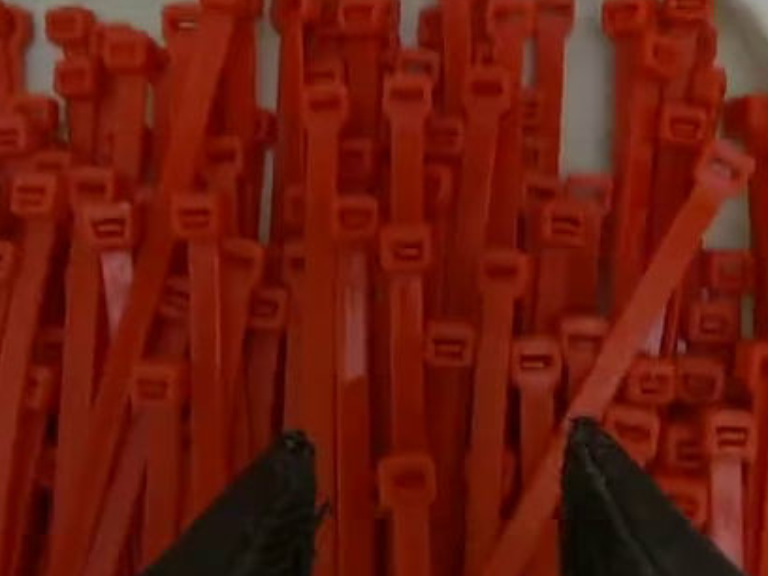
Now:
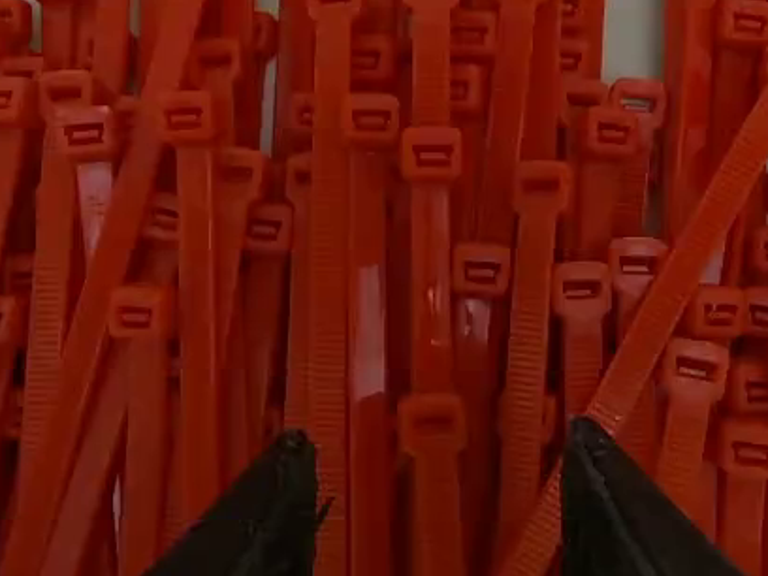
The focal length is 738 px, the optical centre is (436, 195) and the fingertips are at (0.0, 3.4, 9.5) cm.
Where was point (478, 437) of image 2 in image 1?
[447, 492]
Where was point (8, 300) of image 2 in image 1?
[42, 371]
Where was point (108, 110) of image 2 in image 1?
[128, 205]
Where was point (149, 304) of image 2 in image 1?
[165, 377]
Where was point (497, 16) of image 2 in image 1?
[465, 123]
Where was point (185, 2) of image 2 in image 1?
[194, 111]
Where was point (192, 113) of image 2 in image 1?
[202, 214]
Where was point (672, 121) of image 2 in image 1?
[619, 206]
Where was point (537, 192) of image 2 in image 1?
[498, 278]
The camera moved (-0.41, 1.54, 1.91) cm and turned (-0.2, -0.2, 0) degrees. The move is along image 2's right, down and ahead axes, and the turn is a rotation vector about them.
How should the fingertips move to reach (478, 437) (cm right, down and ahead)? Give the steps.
In image 1: (447, 492)
Lens distortion: small
Without the rotation = (447, 492) rotated by (0.2, 0.2, 0) degrees = (450, 489)
Parallax in y = 489 - 437 = 52 px
Pixels from centre = 489 - 195 = 294 px
Depth = (focal length * move down - pixels from centre * move ahead) / parallax = (738 * 1.54 - 294 * 1.91) / 52 = (1136.52 - 561.54) / 52 = 574.98 / 52 = 11.1 cm
Right of the camera = (x - centre x) * depth / focal length = (478 - 436) * 11.1 / 738 = 0.6 cm
Down from the camera = (y - centre y) * depth / focal length = (437 - 195) * 11.1 / 738 = 3.6 cm
From the fingertips = (right, down, depth) - fingertips = (0.6, 3.6, 11.1) - (0.0, 3.4, 9.5) = (0.6, 0.2, 1.6) cm
Between the fingers? maybe
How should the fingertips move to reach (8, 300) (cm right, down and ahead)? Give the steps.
In image 1: (42, 371)
Lens distortion: small
Without the rotation = (42, 371) rotated by (0.2, 0.2, 0) degrees = (46, 368)
Parallax in y = 368 - 300 = 68 px
Pixels from centre = 368 - 195 = 173 px
Depth = (focal length * move down - pixels from centre * move ahead) / parallax = (738 * 1.54 - 173 * 1.91) / 68 = (1136.52 - 330.43) / 68 = 806.09 / 68 = 11.9 cm
Right of the camera = (x - centre x) * depth / focal length = (8 - 436) * 11.9 / 738 = -6.9 cm
Down from the camera = (y - centre y) * depth / focal length = (300 - 195) * 11.9 / 738 = 1.7 cm
From the fingertips = (right, down, depth) - fingertips = (-6.9, 1.7, 11.9) - (0.0, 3.4, 9.5) = (-6.9, -1.7, 2.4) cm
Between the fingers? no
